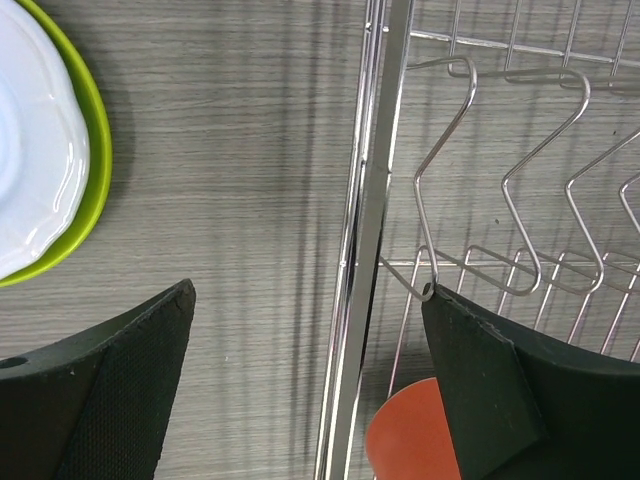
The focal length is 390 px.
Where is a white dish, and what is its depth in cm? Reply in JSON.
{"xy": [43, 127], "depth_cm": 17.4}
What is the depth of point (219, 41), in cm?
19.3
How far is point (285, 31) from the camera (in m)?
0.196
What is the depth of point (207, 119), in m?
0.203
